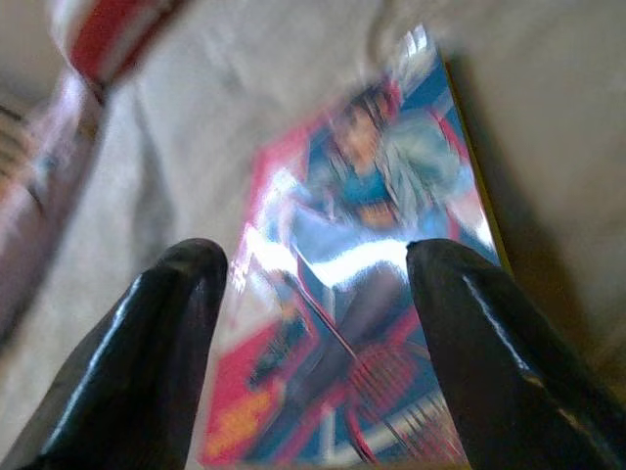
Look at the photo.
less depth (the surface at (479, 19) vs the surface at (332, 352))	The surface at (332, 352)
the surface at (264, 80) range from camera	38.3 cm
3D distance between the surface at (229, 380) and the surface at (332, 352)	6.4 cm
